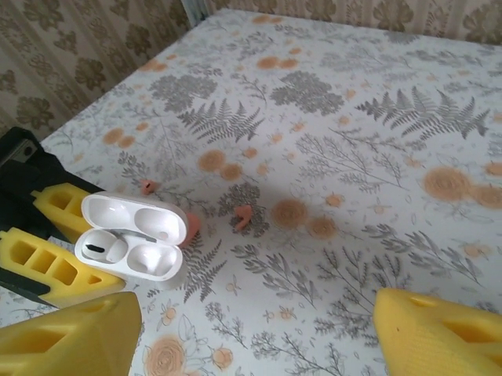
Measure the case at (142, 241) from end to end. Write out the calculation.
Physical span: about 5.2 cm
Opposite edges: (85, 232), (179, 247)
Span in the image = sqrt((179 - 85)^2 + (247 - 232)^2) = 95 px
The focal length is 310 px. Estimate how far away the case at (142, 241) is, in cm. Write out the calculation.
Distance = focal length * physical span / span in the image = 310 * 5.2 / 95 = 17.0 cm
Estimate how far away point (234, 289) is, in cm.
31.5
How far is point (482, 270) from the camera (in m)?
0.271
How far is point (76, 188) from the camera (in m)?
0.178
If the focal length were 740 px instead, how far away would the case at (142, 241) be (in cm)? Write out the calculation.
Distance = focal length * physical span / span in the image = 740 * 5.2 / 95 = 40.5 cm
